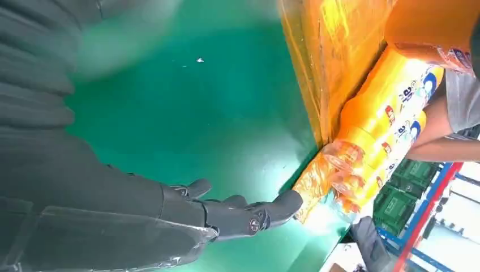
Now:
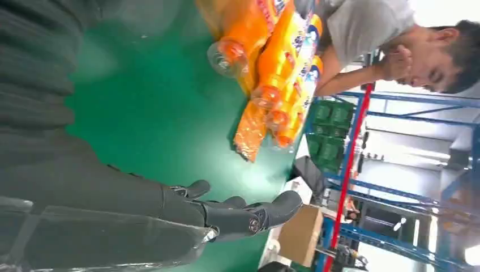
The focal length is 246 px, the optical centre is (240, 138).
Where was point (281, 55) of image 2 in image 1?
[379, 109]
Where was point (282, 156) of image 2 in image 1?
[340, 214]
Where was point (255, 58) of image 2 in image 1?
[341, 102]
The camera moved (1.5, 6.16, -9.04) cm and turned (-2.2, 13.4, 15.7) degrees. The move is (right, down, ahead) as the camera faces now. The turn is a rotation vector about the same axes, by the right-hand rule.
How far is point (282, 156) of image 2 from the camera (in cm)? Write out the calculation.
Same point in image 1: (340, 214)
Lens distortion: small
Corrected for the turn = (340, 214) rotated by (2.2, -13.4, -15.7) degrees = (292, 179)
Parallax in y = 179 − 156 = 23 px
Pixels from centre = 179 − 138 = 41 px
Depth = (focal length × move down − pixels from centre × move ahead) ÷ parallax = (246 × 6.16 − 41 × (-9.04)) ÷ 23 = (1515.36 − (-370.64)) ÷ 23 = 1886 ÷ 23 = 82.0 cm
